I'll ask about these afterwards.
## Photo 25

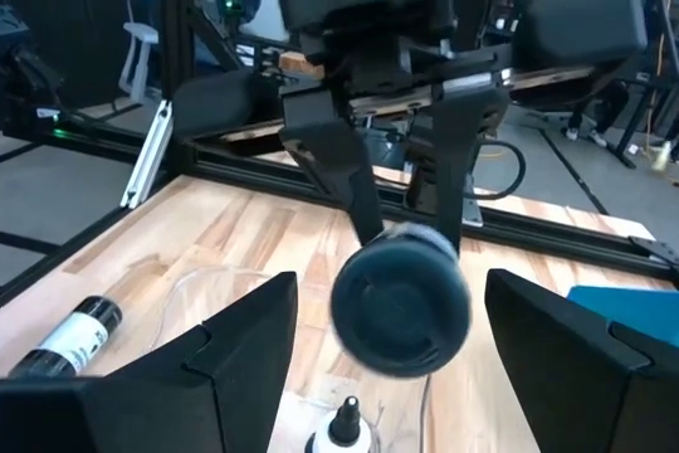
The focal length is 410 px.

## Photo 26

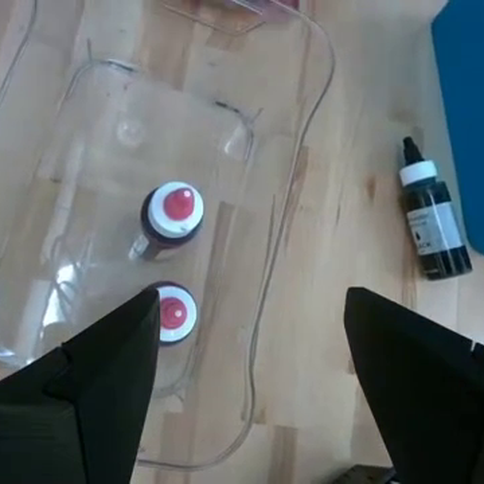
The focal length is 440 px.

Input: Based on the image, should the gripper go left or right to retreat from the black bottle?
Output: left
